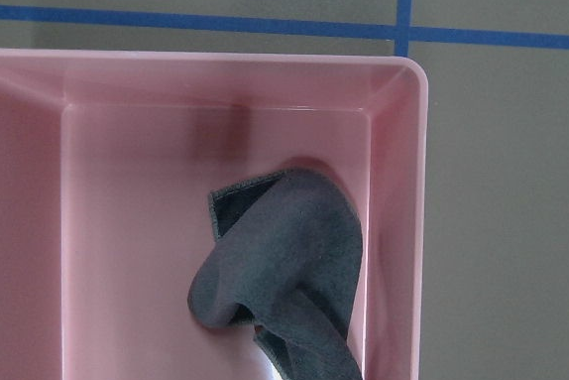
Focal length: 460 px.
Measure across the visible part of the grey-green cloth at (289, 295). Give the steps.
True size ≈ 11.6 cm
Edges: (188, 297), (354, 294)
Apparent size = √((354 - 188)² + (297 - 294)²) = 166 px
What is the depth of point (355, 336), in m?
0.34
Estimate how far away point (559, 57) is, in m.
0.34
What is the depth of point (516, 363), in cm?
34.6
